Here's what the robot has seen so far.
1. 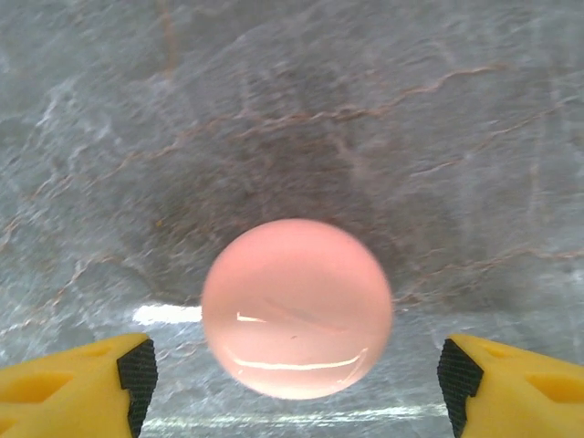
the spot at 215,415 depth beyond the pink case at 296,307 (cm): 3.5
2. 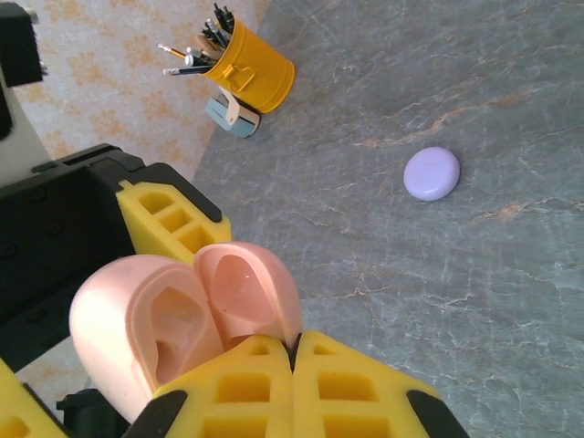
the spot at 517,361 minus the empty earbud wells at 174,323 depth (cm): 16.8
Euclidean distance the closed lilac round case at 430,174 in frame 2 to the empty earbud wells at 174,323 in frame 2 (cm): 28.1
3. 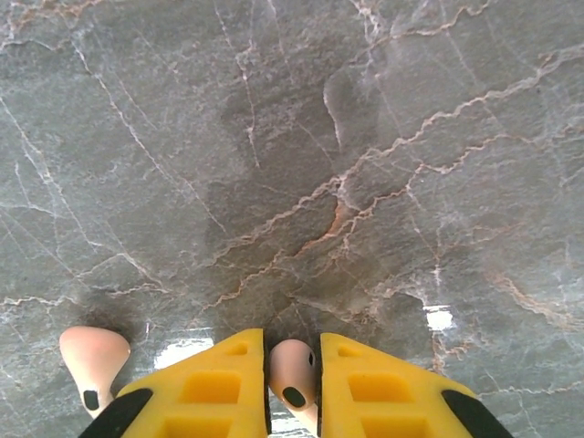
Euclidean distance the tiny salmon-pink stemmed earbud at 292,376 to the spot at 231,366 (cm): 2.1
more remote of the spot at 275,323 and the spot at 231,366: spot at 275,323
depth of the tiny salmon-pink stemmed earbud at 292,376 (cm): 8.7
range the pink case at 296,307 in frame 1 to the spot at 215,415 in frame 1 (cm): 6.3
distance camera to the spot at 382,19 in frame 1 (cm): 8.4
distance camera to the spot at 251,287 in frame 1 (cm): 8.5
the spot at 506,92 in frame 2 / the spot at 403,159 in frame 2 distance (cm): 10.3
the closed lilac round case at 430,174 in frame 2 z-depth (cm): 31.1
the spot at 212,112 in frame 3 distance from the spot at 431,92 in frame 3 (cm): 4.6
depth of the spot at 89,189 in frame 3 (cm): 8.3
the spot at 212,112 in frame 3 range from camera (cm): 7.6
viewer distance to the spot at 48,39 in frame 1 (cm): 8.7
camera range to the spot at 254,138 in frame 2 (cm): 57.0
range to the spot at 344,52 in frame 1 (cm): 8.6
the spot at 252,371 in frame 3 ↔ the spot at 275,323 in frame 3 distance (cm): 2.3
